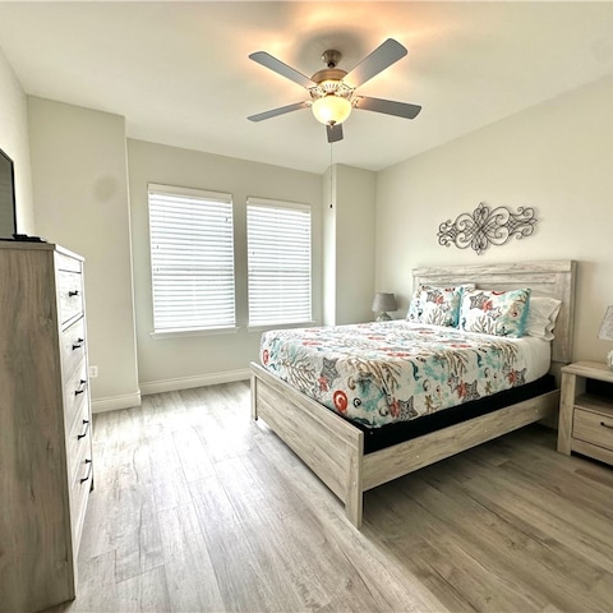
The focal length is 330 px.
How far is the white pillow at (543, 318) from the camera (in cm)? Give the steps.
Edges: (547, 296), (537, 338)
Actual span ≈ 34.5 cm
Span in the image = √((547 − 537)² + (338 − 296)²) = 43 px
Depth = focal length × actual span / span in the image = 330 × 34.5 / 43 = 264.8 cm
